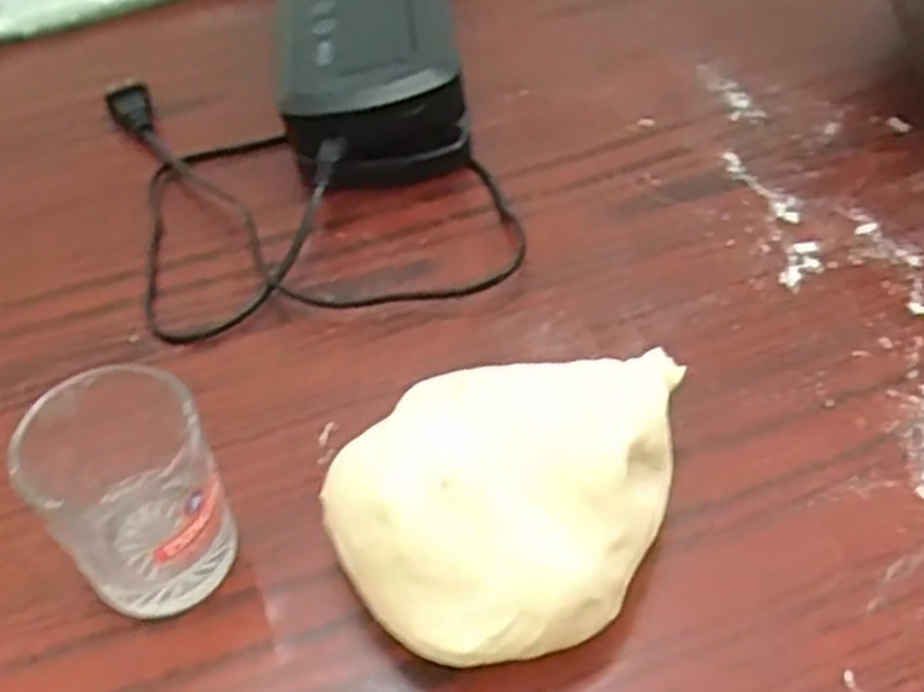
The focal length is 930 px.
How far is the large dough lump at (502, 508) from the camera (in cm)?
37.0
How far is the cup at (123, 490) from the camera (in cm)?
36.2
